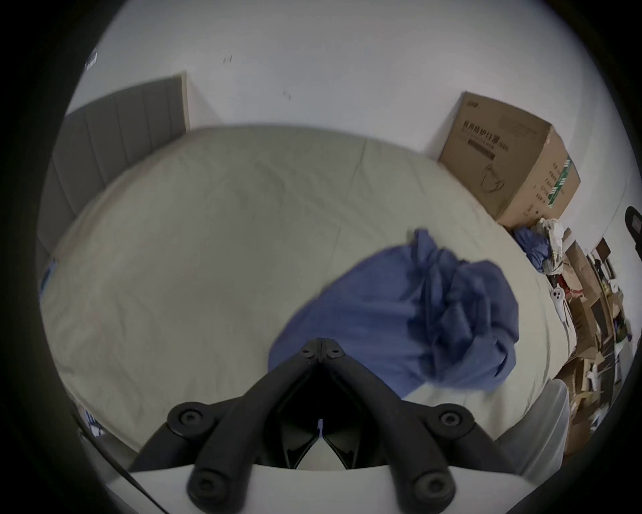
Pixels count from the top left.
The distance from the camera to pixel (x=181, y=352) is 15.2 cm.
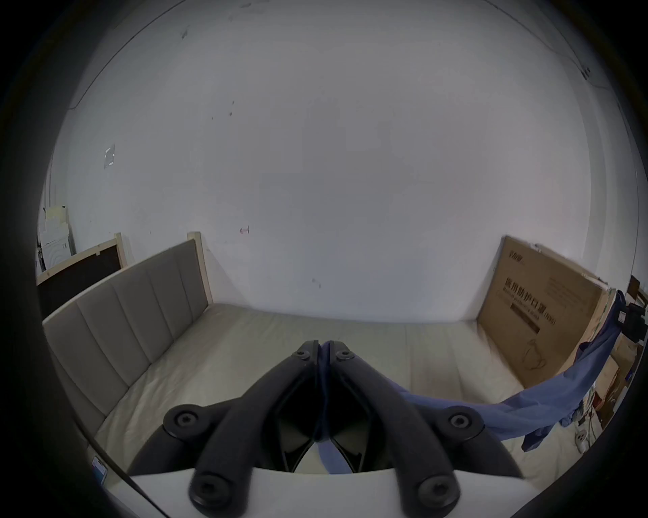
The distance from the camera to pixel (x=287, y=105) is 60.3 cm.
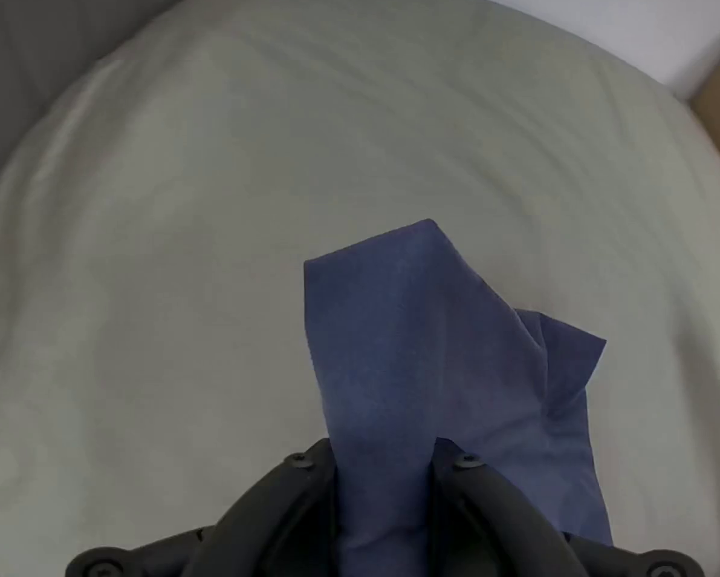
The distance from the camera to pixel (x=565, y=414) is 21.9 cm.
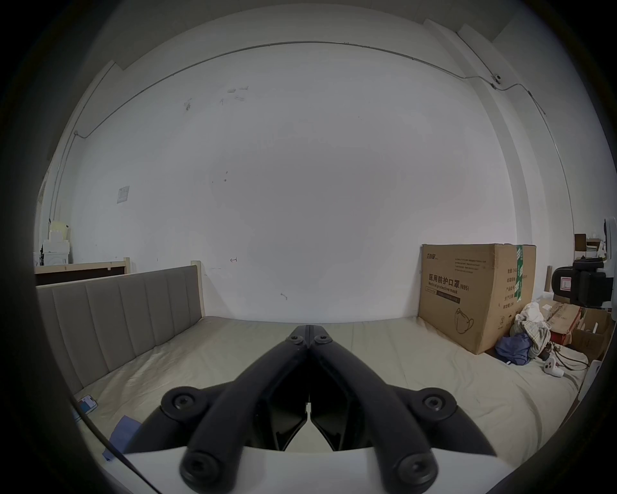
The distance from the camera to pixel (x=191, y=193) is 113.0 cm.
